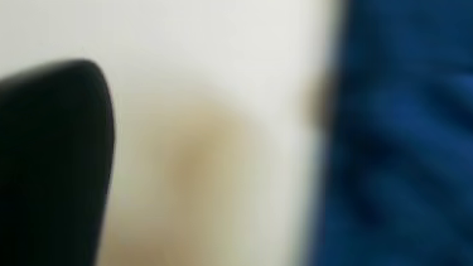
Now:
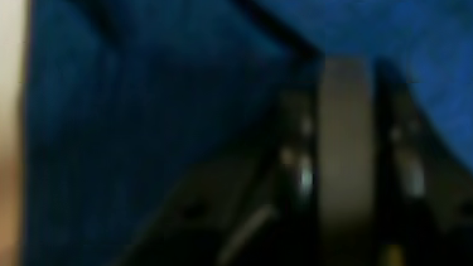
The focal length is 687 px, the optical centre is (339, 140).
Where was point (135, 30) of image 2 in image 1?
[392, 220]
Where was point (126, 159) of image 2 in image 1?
out of view
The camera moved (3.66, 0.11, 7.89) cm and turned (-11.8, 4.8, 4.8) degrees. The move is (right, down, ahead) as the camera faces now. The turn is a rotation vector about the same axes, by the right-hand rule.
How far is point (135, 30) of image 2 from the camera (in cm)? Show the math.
Match in image 1: (392, 220)
Lens distortion: small
Corrected for the turn = (392, 220) rotated by (11.8, -4.8, -4.8) degrees = (335, 76)
Disparity in x = 335 − 135 = 200 px
Pixels from centre = 335 − 339 = -4 px
Depth = (focal length × move right − pixels from centre × move ahead) / disparity = (687 × 3.66 − (-4) × 7.89) / 200 = (2514.42 − (-31.56)) / 200 = 2545.98 / 200 = 12.7 cm
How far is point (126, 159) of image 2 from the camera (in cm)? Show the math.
Match in image 1: out of view, so can't triangulate
Depth by eye ≈ 13.2 cm
